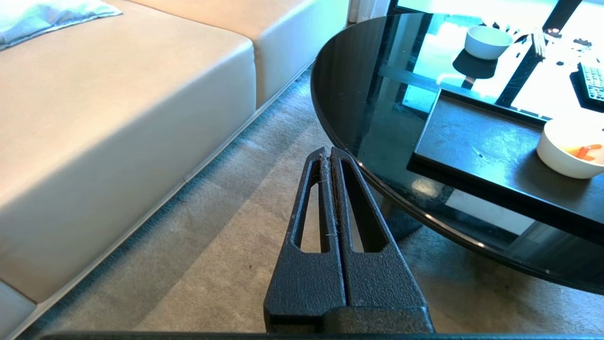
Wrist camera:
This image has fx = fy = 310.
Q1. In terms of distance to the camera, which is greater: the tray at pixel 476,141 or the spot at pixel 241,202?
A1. In this photo, of the tray at pixel 476,141 and the spot at pixel 241,202, the more distant one is the spot at pixel 241,202.

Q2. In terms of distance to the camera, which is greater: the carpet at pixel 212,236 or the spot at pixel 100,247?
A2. In this photo, of the carpet at pixel 212,236 and the spot at pixel 100,247, the more distant one is the carpet at pixel 212,236.

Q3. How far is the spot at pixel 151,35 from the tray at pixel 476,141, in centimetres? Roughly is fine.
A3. A straight line from the spot at pixel 151,35 to the tray at pixel 476,141 would be 86cm long.

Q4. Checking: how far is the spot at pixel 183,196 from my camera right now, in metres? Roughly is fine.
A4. Relative to the camera, the spot at pixel 183,196 sits at a depth of 1.03m.

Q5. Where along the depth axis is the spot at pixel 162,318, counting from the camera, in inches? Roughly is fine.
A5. From where the picture was taken, the spot at pixel 162,318 is about 30in away.

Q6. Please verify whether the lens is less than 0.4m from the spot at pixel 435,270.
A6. no

